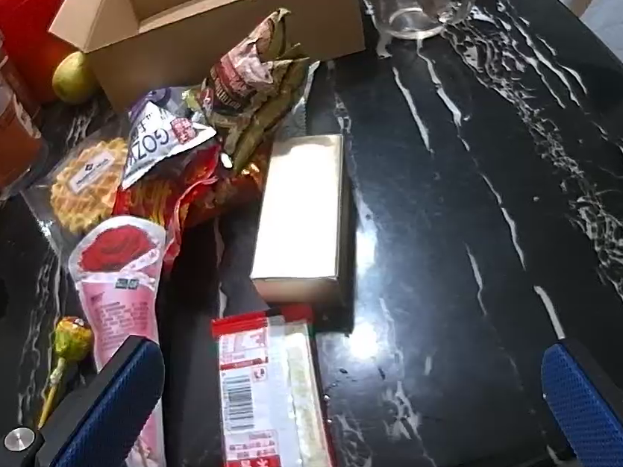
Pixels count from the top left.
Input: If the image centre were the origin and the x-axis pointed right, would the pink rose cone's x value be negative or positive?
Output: negative
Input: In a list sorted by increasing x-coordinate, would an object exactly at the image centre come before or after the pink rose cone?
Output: after
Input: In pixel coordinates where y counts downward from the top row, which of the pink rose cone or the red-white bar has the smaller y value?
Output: the pink rose cone
